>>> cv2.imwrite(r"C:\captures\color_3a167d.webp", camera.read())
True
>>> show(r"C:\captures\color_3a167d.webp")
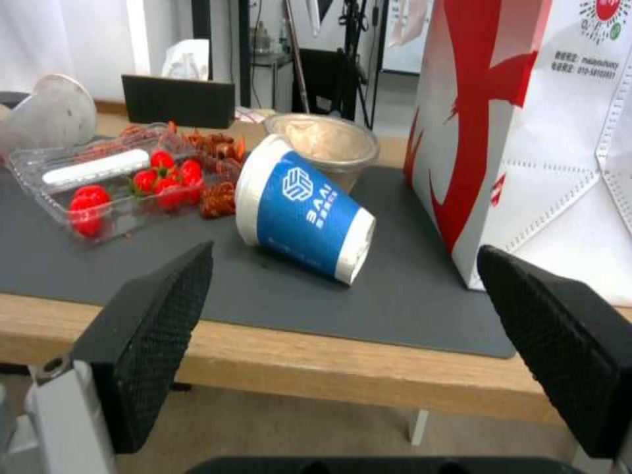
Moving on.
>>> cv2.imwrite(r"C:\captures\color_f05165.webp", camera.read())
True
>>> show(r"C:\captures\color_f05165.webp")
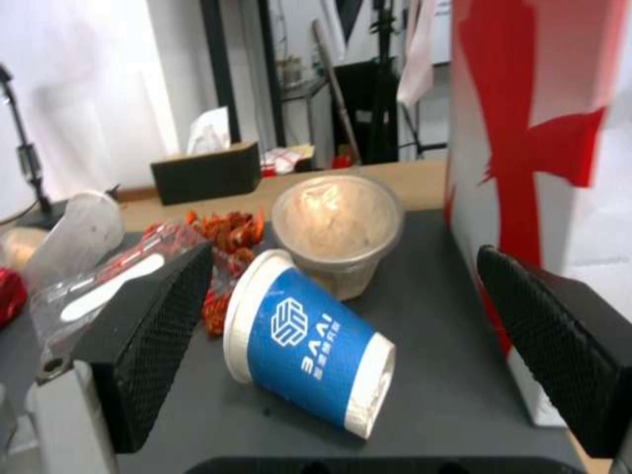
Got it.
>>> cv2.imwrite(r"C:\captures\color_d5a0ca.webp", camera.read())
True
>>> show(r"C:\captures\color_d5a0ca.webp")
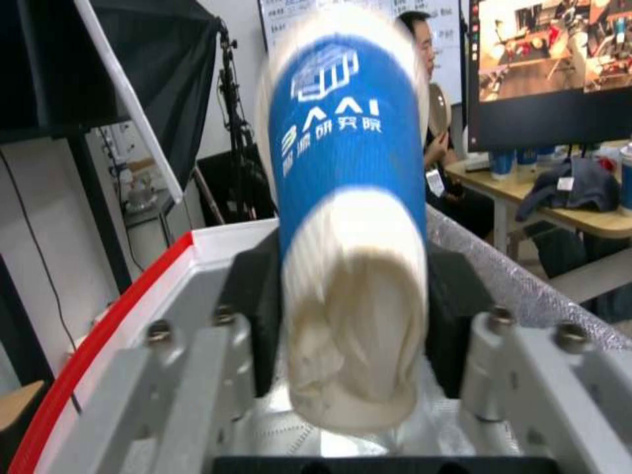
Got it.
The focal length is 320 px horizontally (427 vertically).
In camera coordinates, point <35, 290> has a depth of 31.4 in.
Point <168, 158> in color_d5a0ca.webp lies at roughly 41.2 in from the camera.
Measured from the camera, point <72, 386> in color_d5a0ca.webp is 7.4 in away.
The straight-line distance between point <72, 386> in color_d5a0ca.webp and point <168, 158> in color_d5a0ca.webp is 37.9 in.
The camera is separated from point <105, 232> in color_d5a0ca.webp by 45.2 in.
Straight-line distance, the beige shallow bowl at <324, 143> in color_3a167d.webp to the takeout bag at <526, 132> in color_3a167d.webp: 12.5 in.
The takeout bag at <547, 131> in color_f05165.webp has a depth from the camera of 6.9 in.
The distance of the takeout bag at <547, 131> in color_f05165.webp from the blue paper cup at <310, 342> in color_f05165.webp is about 6.9 in.
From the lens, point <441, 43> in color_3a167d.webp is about 14.7 in away.
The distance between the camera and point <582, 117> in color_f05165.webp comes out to 5.8 in.
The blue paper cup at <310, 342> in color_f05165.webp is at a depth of 9.2 in.
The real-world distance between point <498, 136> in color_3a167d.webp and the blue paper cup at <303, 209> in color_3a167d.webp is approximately 6.5 in.
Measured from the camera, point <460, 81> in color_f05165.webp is 12.1 in away.
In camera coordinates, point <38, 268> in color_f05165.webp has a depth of 17.4 in.
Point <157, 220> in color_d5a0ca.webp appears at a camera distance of 64.9 in.
